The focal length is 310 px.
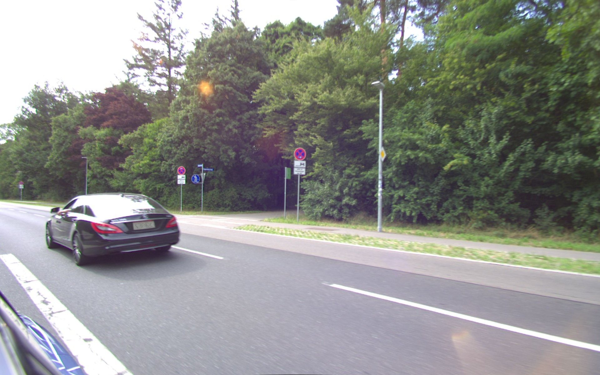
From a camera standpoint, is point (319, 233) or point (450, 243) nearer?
point (450, 243)

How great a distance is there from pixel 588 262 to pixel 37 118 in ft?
203

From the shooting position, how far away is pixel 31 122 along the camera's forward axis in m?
48.8

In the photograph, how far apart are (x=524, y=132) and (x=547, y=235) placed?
4.29 m

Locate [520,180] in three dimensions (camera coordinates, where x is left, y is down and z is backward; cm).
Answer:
(-811, -19, -1124)

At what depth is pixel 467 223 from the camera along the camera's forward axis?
12063mm

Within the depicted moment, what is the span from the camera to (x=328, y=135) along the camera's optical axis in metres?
17.0

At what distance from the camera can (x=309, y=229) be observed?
12.7 meters

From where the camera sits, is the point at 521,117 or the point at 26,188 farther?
the point at 26,188

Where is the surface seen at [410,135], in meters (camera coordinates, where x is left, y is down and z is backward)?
(-4.69, -2.03, -12.73)

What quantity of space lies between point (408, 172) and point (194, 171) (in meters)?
19.1

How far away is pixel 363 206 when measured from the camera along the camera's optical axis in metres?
15.2

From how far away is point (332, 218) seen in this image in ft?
54.6

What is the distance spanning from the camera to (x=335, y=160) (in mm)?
16605

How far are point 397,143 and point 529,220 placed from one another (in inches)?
237

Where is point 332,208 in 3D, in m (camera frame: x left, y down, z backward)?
(-1.87, 1.09, -15.58)

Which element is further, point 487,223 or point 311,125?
point 311,125

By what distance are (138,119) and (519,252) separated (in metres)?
35.9

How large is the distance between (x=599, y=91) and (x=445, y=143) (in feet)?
15.8

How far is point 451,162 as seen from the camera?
12584 mm

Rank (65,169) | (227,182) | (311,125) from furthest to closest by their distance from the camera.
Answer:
(65,169) → (227,182) → (311,125)

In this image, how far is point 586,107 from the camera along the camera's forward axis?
1036cm

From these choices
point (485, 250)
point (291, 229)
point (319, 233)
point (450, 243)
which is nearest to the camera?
point (485, 250)
